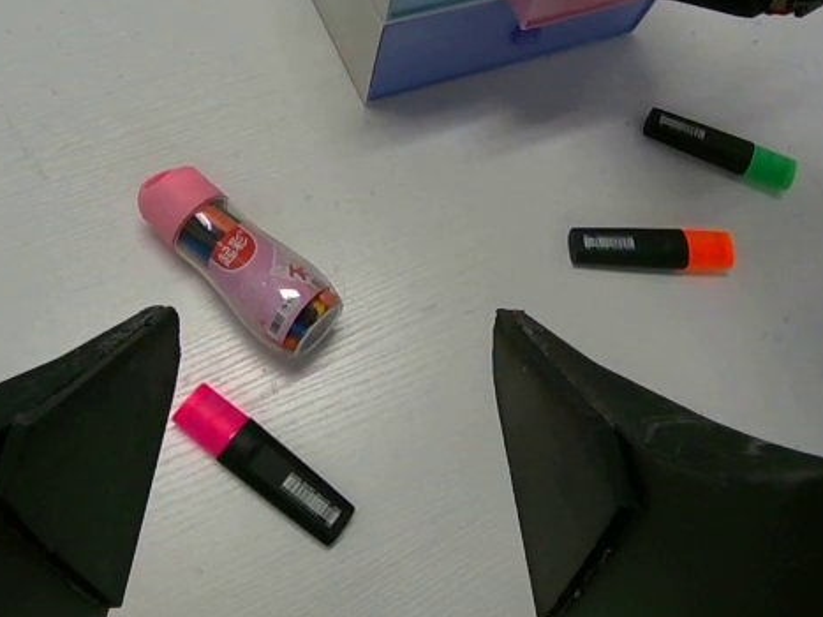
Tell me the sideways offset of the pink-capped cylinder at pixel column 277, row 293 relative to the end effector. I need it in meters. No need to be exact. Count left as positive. +0.04
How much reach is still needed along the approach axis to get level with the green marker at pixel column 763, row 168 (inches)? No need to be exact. 10
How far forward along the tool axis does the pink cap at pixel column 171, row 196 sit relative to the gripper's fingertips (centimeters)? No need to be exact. 18
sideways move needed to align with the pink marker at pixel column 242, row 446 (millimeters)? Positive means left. +54
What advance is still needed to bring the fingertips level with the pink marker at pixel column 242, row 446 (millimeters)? 63
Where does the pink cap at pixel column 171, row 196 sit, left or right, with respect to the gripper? left
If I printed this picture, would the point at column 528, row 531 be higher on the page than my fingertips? no
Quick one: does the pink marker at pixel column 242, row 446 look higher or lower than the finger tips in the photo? lower
